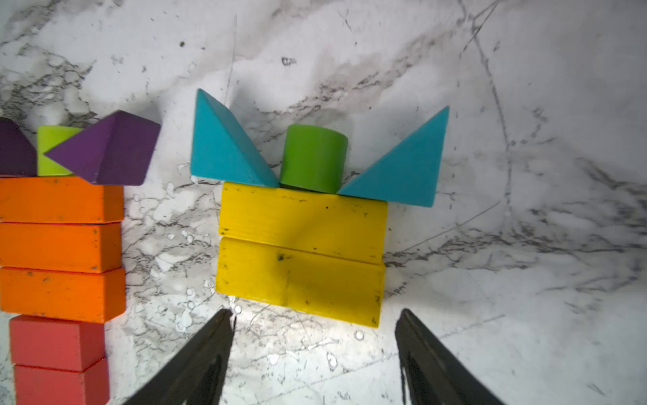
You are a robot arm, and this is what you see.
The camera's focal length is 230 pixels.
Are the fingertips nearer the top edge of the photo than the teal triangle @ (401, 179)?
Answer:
No.
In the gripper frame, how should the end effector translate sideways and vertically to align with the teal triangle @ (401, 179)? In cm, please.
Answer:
To center the teal triangle @ (401, 179) on the tool axis, the gripper moves 3.5 cm right and 5.1 cm up.
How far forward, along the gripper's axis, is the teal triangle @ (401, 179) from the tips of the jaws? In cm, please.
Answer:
It's 2.7 cm.
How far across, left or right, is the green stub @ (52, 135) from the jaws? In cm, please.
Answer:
About 17.1 cm left, I think.
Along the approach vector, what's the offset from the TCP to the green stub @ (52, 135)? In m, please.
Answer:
0.082 m in the pointing direction.
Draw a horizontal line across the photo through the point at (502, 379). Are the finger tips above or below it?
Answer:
The finger tips appear above the point at (502, 379) in the photo.
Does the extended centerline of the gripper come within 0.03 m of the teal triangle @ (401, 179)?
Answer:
no
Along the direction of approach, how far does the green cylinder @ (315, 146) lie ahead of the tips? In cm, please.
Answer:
About 5.1 cm, forward only.
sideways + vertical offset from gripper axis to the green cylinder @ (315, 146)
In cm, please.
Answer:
Move the gripper 0.1 cm left and 5.8 cm up.
